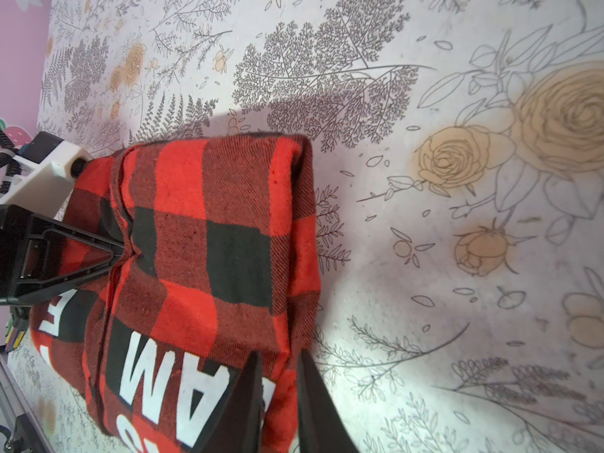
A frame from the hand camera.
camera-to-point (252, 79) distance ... 0.181 meters
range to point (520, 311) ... 0.107 meters
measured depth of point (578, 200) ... 0.101 meters
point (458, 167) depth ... 0.119 meters
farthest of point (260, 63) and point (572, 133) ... point (260, 63)
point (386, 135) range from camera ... 0.134 meters
